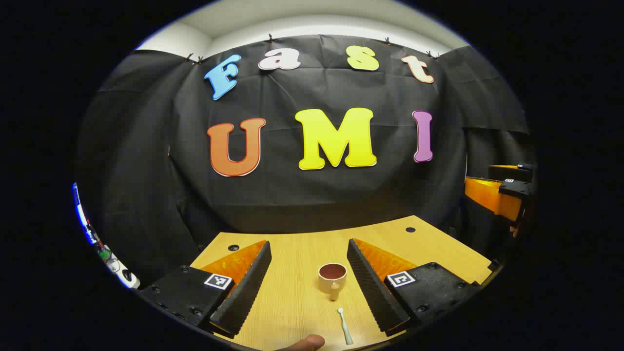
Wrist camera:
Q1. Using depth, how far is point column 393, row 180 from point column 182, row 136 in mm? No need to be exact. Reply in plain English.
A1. roughly 1043 millimeters

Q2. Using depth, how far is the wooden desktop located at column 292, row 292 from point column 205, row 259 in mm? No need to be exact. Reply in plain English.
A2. roughly 356 millimeters

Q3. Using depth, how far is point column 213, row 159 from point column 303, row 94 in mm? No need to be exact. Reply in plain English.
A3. roughly 528 millimeters

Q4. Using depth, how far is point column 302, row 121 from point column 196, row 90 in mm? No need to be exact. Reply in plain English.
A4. roughly 652 millimeters

